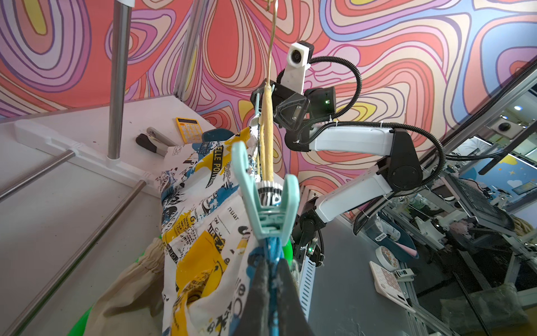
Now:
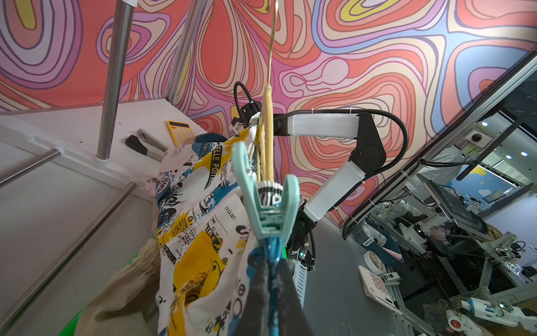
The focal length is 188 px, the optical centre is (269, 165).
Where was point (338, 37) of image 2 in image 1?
[348, 23]
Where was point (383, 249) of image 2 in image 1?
[396, 244]
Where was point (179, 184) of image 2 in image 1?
[182, 184]
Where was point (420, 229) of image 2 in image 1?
[438, 224]
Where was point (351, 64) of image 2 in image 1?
[363, 51]
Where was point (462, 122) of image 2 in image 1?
[488, 110]
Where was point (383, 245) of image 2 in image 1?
[397, 240]
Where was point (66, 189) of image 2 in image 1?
[82, 188]
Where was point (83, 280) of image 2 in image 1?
[98, 274]
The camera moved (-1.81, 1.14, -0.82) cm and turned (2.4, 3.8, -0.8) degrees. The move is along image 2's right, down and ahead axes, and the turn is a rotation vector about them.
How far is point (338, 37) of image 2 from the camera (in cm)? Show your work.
Same point in image 1: (348, 23)
Lens distortion: small, but non-square pixels can throw off triangulation
Depth ≈ 64.4 cm
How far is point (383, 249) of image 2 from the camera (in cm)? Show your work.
Same point in image 1: (396, 244)
Lens distortion: small
Without the rotation = (396, 244) rotated by (-2.4, -3.8, 0.8) degrees = (380, 252)
Parallax in x = 380 − 383 = -3 px, too small to triangulate
Depth ≈ 84.5 cm
